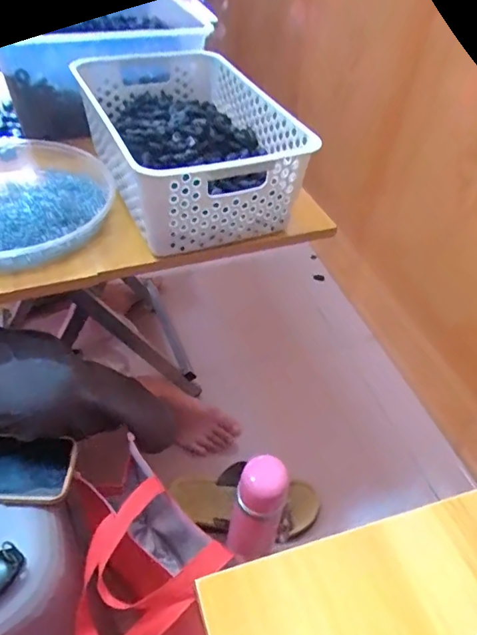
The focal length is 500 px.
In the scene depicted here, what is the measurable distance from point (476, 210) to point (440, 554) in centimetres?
60.0

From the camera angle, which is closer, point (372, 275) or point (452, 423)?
point (452, 423)

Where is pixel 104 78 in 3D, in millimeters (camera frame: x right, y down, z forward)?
(-159, -282, 594)

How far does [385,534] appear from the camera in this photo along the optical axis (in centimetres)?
35.2

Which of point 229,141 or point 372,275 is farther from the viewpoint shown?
point 372,275

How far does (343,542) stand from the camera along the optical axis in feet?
1.140

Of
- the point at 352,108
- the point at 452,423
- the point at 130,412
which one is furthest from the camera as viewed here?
the point at 352,108

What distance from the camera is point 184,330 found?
1325mm

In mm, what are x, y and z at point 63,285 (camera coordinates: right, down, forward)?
(-177, -33, 509)

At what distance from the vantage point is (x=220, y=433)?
2.991 ft

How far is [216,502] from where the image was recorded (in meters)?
0.849

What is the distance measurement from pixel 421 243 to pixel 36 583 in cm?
79.8

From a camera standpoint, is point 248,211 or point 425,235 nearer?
point 248,211

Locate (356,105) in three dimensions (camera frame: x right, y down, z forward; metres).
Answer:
(0.255, -0.460, 1.090)

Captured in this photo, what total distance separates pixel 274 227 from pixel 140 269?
161mm

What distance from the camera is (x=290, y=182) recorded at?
0.538 metres

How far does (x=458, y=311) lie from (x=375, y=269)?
10.19 inches

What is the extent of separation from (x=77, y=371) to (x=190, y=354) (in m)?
0.775

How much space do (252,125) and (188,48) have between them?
6.53 inches

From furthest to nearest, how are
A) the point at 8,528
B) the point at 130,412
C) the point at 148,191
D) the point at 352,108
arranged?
the point at 352,108
the point at 130,412
the point at 8,528
the point at 148,191

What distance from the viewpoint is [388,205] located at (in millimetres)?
1005

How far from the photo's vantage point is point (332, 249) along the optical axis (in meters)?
1.258

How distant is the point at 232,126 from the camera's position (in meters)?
0.618
